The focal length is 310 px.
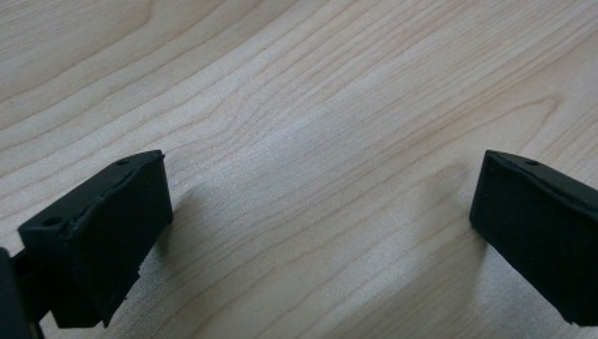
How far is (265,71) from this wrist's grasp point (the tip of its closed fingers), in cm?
4.6

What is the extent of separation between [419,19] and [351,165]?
0.248ft

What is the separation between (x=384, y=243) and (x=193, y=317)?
0.195 feet

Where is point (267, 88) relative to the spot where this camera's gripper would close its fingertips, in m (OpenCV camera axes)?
(-0.022, -0.032, 0.003)

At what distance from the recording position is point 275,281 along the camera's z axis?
9.0cm

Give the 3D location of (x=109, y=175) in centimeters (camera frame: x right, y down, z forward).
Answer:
(-4.3, 0.1, 6.9)

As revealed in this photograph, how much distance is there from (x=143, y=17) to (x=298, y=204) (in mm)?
103

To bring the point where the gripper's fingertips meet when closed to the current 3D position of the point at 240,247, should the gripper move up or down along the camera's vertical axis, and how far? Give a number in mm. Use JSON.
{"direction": "down", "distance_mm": 22}

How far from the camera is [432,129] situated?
0.357 feet

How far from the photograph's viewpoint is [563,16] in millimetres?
131

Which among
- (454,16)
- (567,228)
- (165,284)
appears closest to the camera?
(567,228)

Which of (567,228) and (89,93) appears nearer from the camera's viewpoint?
(567,228)

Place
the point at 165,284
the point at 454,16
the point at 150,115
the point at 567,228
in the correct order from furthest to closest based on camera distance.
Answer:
the point at 454,16
the point at 150,115
the point at 165,284
the point at 567,228

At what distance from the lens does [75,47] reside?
121 millimetres

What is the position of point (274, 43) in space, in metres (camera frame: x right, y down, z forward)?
(-0.010, -0.051, 0.123)

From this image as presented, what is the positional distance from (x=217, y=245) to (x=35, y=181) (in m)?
0.065

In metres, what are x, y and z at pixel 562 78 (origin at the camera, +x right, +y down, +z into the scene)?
(0.102, -0.035, 0.118)

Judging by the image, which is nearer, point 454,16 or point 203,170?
point 203,170

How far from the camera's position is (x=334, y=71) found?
11.8cm

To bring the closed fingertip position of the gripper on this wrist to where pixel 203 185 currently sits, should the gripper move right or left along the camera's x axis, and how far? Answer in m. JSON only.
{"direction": "left", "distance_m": 0.041}

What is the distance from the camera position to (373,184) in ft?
0.331

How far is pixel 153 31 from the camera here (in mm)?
124

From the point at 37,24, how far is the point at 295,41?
106mm

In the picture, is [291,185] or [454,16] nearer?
[291,185]

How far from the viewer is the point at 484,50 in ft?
0.404

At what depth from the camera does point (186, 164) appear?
103mm

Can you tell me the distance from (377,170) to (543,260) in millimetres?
50
